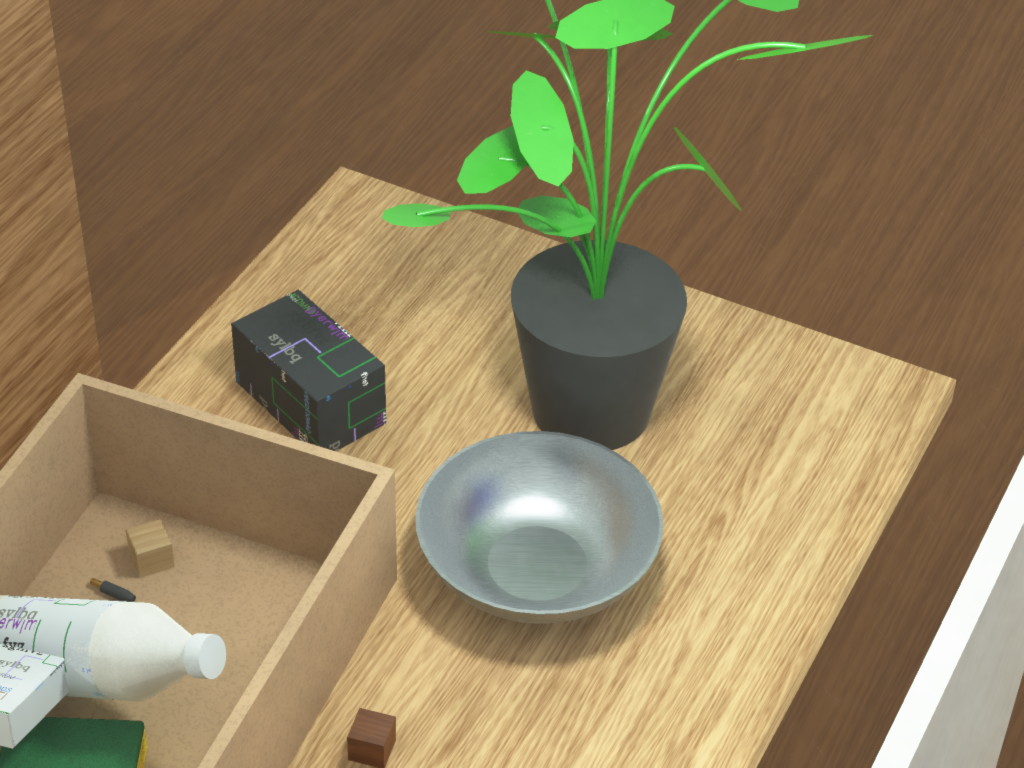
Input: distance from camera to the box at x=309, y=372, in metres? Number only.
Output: 1.75
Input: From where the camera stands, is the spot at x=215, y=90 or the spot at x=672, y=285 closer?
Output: spot at x=672, y=285
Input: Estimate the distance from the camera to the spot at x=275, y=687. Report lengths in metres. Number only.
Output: 1.48
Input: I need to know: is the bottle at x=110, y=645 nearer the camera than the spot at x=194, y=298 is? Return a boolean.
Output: true
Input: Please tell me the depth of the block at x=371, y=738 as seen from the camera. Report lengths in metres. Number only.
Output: 1.54
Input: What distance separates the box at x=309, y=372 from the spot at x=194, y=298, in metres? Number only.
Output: 1.61
